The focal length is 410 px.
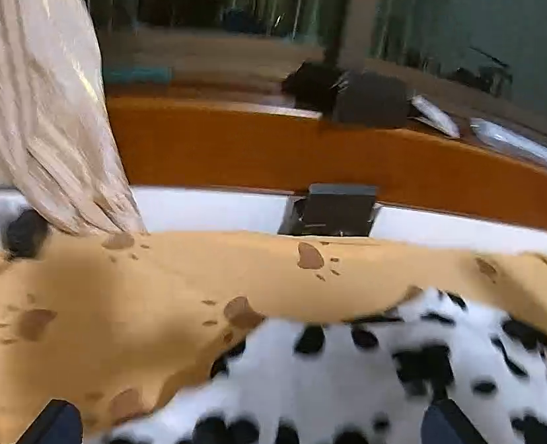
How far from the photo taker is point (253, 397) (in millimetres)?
277

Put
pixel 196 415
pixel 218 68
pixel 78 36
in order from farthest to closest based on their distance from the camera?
pixel 218 68 > pixel 78 36 > pixel 196 415

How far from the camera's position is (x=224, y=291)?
381 millimetres

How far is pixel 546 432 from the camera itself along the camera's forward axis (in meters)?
0.278

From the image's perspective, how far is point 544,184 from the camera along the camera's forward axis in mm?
536

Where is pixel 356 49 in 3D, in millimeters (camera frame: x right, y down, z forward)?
(112, -235, 509)

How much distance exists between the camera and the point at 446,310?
40.2 centimetres

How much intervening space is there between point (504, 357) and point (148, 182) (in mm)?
439

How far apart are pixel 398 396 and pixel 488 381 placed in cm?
10.6

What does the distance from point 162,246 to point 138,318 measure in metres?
0.106

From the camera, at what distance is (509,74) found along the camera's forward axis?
0.573m

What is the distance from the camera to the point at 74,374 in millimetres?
270

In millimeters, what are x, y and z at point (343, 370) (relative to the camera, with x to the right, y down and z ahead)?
(59, 120, 315)

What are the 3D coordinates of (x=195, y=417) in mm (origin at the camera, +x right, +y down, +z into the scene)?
(-54, 136, 257)

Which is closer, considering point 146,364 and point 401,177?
point 146,364

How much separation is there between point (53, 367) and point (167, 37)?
40.3 cm

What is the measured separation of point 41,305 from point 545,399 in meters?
0.498

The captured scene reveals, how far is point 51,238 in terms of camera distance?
0.400 m

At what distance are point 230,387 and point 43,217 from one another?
26.9 centimetres

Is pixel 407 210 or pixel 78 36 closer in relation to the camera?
pixel 78 36

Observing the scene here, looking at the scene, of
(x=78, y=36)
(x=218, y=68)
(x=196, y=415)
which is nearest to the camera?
(x=196, y=415)

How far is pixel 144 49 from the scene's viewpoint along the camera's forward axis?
17.86 inches

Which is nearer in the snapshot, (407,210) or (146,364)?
(146,364)
